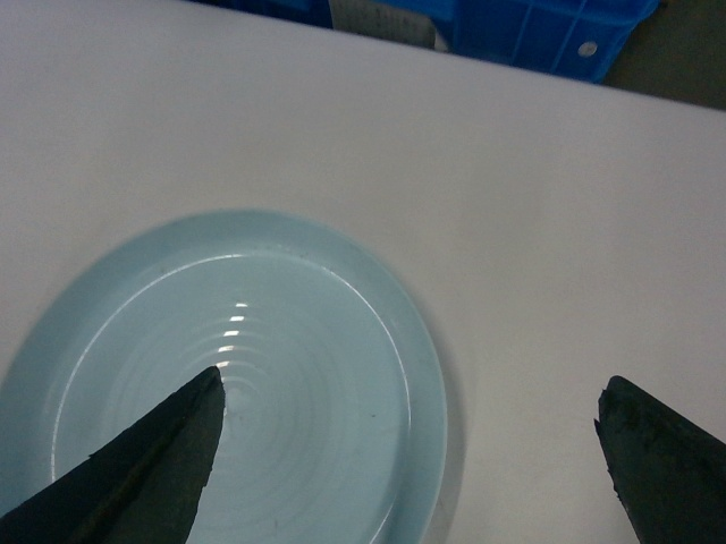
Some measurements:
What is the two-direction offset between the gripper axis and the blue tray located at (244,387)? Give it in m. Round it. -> left 0.06 meters / down 0.07 meters
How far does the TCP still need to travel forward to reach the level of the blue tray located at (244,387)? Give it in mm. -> 73 millimeters
